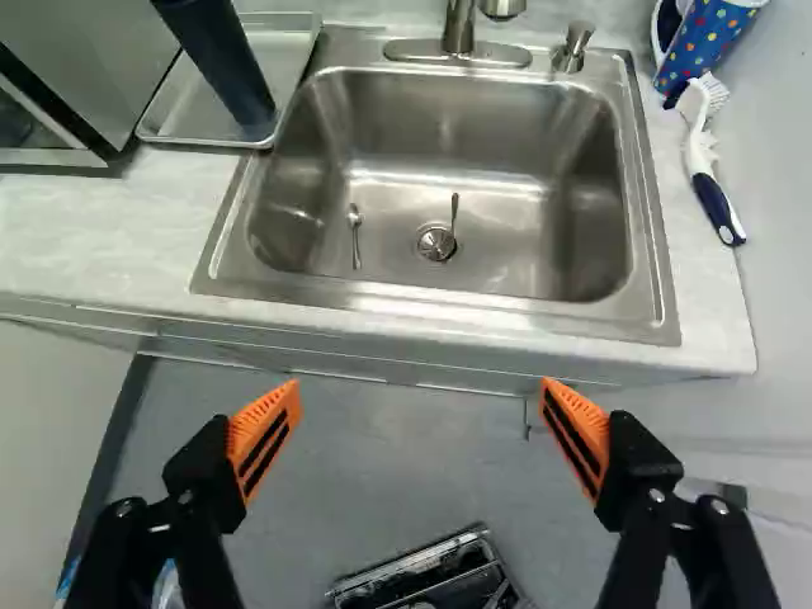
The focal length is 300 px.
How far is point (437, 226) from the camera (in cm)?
67.8
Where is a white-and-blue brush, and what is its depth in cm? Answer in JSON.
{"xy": [704, 164], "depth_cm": 42.6}
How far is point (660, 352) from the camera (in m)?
0.377
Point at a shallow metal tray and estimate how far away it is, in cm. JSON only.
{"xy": [175, 113], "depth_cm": 50.0}
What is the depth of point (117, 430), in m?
1.134
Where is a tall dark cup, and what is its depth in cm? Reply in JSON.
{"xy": [218, 57], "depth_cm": 39.4}
